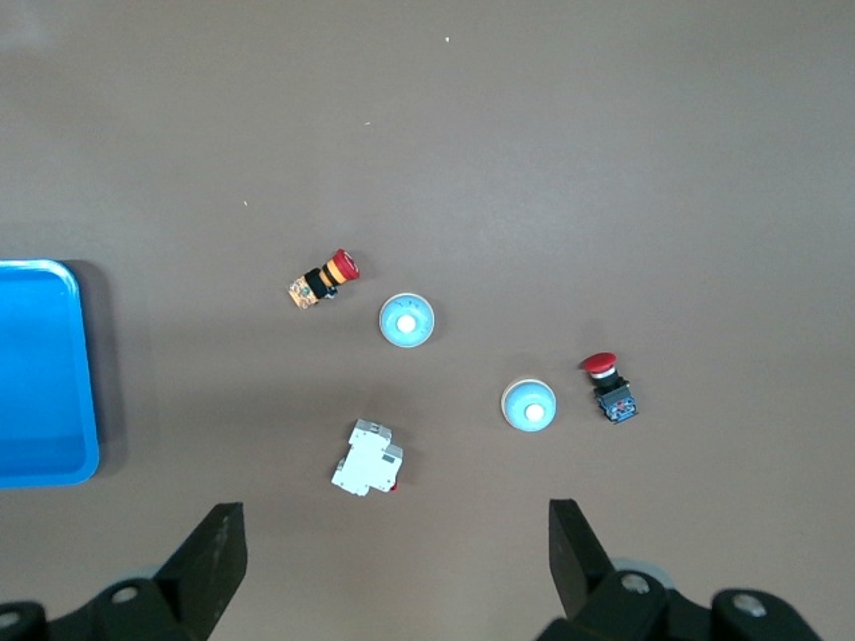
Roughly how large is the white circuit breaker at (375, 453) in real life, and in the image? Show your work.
Physical size ≈ 8.2 cm
Edge pixels: (358, 494), (386, 428)
Size in the image = √((386 − 358)² + (494 − 428)²) = 72 px
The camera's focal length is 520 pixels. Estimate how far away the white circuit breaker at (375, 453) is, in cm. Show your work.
Distance = focal length × physical size / size in the image = 520 × 8.2 / 72 = 59.2 cm
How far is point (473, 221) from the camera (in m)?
0.596
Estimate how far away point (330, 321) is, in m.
0.610
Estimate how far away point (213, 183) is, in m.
0.589
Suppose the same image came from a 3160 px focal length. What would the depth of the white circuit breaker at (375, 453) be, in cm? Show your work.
Distance = focal length × physical size / size in the image = 3160 × 8.2 / 72 = 359.9 cm
